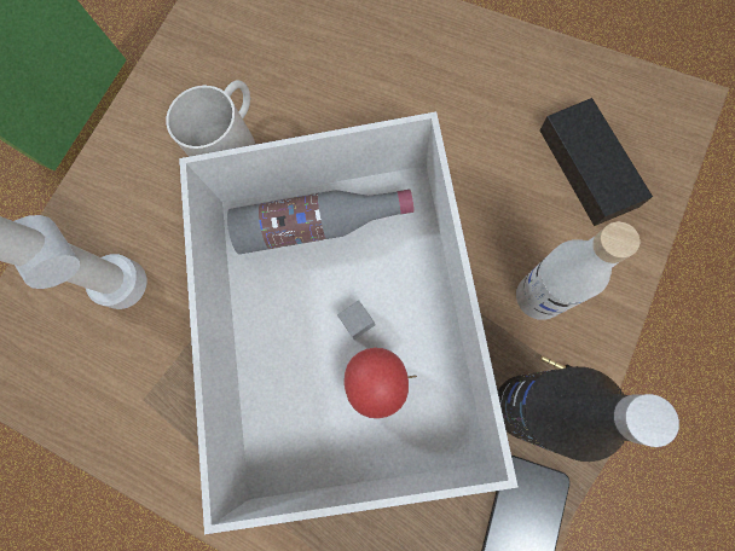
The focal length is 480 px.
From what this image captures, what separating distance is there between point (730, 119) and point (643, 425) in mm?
1564

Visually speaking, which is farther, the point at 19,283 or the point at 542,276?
the point at 19,283

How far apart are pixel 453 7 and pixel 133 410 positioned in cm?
72.1

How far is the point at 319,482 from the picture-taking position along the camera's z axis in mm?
575

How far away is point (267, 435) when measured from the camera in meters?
0.592

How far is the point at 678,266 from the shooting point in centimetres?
134.8

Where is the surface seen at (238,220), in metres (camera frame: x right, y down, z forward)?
(-0.159, -0.068, 0.597)

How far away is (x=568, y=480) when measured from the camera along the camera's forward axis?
0.552 meters

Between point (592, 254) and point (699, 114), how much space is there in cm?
40.7

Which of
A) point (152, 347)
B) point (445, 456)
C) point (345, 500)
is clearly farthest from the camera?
point (152, 347)

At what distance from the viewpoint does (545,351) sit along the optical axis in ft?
1.958

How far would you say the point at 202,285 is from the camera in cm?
54.4

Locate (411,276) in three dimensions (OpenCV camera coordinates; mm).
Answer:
(57, 1, 627)

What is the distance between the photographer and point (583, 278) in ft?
1.464

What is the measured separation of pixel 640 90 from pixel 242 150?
543mm

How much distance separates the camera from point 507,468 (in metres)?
0.456

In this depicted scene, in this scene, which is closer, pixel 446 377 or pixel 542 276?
pixel 542 276

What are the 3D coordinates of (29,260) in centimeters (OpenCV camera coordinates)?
(-33.3, -1.5, 47.4)

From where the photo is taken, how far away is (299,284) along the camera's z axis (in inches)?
24.98

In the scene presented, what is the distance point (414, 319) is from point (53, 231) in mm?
414

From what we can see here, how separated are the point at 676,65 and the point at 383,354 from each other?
1515 millimetres

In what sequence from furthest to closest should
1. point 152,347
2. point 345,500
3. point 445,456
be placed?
point 152,347, point 445,456, point 345,500
